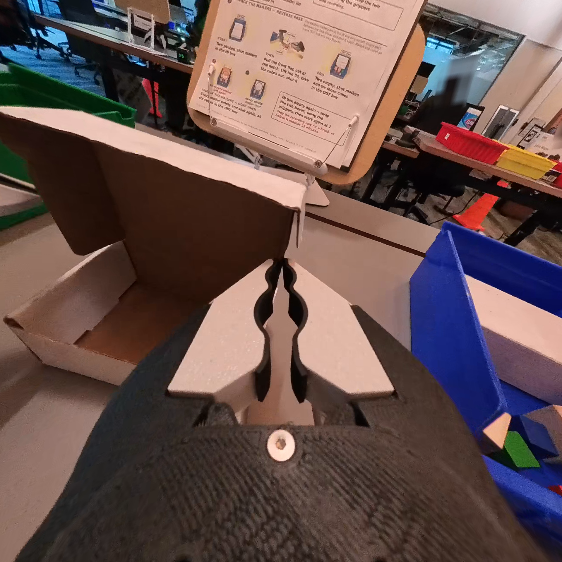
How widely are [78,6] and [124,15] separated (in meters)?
1.303

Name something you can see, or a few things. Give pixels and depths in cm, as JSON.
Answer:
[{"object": "shut white mailer", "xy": [523, 343], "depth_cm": 25.0}, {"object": "blue bin", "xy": [450, 319], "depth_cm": 22.0}, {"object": "stand", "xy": [304, 76], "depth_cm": 36.6}, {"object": "lid", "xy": [182, 212], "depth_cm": 17.2}, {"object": "box", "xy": [121, 328], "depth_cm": 21.1}]

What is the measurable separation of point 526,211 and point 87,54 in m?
5.424

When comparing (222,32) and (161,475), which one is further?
(222,32)

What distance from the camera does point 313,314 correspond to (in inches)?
3.54

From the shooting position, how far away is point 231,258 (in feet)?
0.631

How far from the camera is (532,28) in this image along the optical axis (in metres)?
4.612

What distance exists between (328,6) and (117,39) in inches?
78.20

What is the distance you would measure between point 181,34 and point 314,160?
221.4 centimetres

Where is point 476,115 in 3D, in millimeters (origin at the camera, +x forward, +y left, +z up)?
(1608, -1332, 1127)

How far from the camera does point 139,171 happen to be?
0.515 feet

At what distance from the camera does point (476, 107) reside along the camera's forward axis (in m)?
1.685

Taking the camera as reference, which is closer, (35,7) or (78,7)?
(78,7)

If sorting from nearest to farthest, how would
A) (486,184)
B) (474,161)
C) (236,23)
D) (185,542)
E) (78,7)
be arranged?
1. (185,542)
2. (236,23)
3. (474,161)
4. (486,184)
5. (78,7)

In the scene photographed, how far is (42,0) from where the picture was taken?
10.541ft

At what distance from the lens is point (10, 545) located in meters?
0.120

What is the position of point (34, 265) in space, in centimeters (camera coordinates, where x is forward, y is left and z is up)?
(23.9, 25.0, 1.5)

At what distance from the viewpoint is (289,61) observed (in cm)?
36.7
